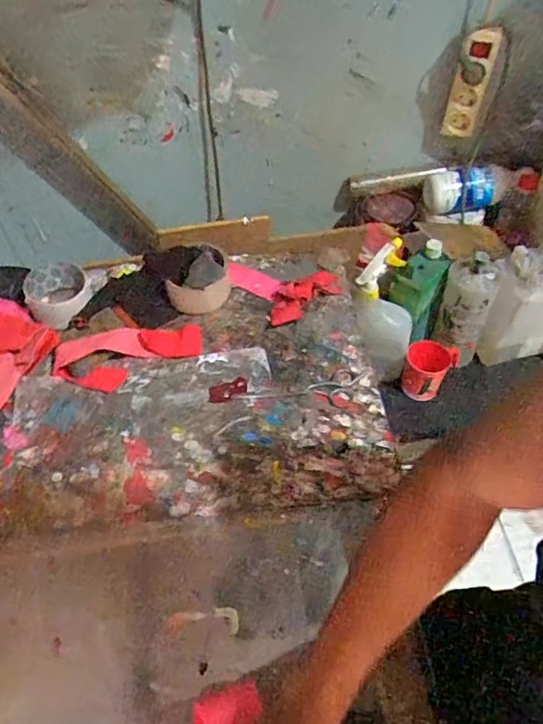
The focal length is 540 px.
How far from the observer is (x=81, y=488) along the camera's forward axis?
1.897ft

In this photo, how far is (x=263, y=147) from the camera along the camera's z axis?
0.97 meters

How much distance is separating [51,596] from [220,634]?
16.6 cm

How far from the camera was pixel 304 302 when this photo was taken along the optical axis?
70.6cm

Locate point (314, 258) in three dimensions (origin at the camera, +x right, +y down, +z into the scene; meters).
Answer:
(0.061, -0.147, 0.765)

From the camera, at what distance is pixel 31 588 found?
20.25 inches

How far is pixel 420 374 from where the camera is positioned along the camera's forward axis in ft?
2.88

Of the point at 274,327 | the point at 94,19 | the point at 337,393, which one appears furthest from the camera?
the point at 94,19

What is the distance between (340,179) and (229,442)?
0.66m

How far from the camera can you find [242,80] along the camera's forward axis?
0.87 meters

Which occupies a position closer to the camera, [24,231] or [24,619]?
[24,619]

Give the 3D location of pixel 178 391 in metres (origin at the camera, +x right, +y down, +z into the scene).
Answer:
(-0.112, 0.035, 0.647)

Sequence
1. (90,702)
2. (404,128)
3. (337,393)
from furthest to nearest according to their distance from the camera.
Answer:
(404,128) > (337,393) > (90,702)

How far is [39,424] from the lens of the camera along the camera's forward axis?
24.66 inches

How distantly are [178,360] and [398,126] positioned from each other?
0.63 m

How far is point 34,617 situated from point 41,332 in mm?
328

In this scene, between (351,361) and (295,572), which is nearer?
(295,572)

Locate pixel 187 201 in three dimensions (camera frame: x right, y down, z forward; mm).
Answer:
(-168, -321, 1077)

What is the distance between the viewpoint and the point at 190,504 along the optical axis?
562 millimetres

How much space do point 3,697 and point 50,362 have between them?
13.91 inches

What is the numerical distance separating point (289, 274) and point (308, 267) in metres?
0.03

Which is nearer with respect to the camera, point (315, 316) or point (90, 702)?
point (90, 702)

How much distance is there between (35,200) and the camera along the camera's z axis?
1.01 metres
